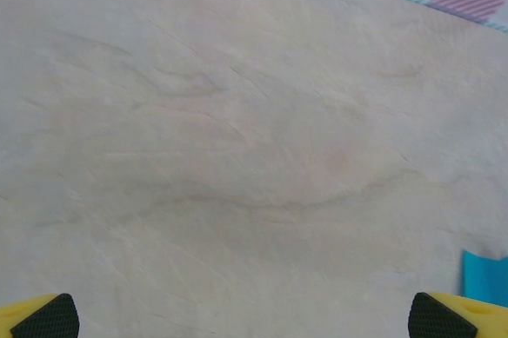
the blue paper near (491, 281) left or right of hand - right
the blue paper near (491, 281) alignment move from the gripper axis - right: 8.5 inches / down: 5.2 inches
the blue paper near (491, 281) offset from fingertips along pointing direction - 6.2 inches
